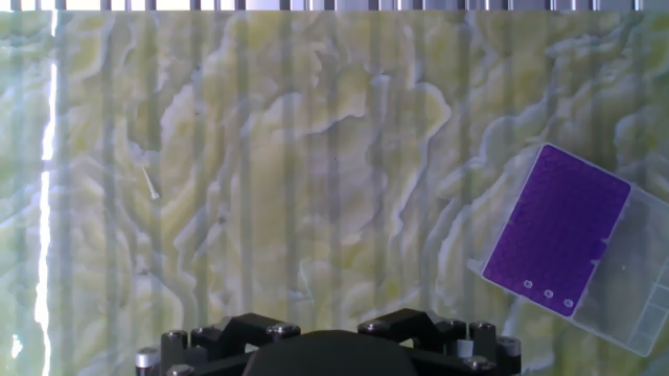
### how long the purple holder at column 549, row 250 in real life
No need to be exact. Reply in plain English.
Roughly 12 centimetres.

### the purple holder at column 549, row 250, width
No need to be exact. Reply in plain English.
Best guess: 8 centimetres.

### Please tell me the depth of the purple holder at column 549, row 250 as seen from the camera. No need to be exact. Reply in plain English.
About 38 centimetres.

